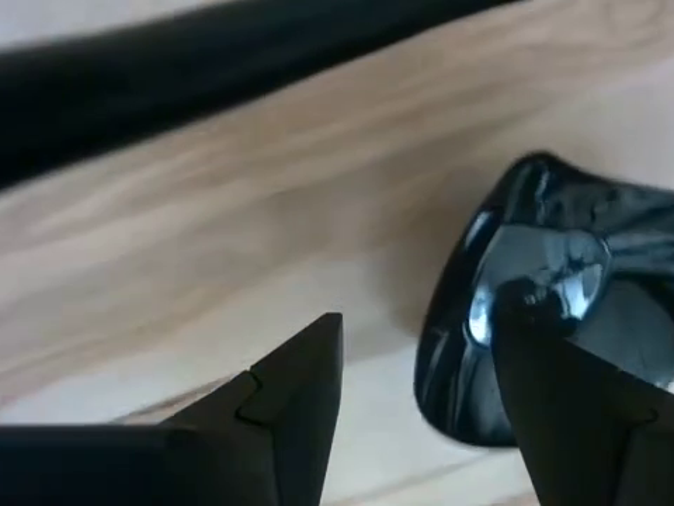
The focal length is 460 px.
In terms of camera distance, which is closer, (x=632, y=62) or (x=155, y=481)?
(x=155, y=481)

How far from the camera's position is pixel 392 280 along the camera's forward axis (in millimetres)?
135

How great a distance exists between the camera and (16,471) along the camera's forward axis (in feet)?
0.13

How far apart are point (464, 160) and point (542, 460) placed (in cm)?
7.3

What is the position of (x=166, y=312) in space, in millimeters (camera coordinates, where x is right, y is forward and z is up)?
(-48, 133, -17)

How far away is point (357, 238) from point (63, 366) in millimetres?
93

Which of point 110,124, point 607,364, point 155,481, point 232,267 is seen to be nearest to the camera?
point 155,481

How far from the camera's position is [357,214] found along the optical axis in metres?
0.12

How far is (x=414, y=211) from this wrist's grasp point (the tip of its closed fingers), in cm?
3.5

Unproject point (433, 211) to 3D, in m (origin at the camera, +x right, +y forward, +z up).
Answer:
(0.027, 0.124, 0.011)

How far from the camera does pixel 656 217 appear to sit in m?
0.10

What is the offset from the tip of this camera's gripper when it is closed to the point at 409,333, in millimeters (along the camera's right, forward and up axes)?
(4, 40, -6)

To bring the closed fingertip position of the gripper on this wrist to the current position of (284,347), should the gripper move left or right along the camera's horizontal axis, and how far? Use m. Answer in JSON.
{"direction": "left", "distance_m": 0.030}

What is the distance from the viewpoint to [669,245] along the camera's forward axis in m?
0.10

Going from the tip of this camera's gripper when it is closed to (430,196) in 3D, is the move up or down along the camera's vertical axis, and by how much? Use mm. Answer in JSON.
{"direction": "up", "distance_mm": 36}

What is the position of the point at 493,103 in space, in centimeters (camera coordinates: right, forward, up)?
(3.9, 11.1, 3.7)

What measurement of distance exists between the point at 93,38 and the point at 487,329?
108 millimetres

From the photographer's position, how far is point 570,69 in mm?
108

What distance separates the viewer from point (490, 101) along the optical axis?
0.362ft

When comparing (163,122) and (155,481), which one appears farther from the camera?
(163,122)

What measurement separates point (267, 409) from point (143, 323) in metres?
0.08

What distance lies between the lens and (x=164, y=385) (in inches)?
5.80

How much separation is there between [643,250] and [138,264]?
0.424ft

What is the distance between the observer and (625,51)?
0.11 metres

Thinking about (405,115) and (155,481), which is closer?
(155,481)

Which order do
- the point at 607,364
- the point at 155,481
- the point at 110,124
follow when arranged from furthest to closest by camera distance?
the point at 110,124
the point at 607,364
the point at 155,481

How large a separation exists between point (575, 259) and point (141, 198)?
10.7 centimetres
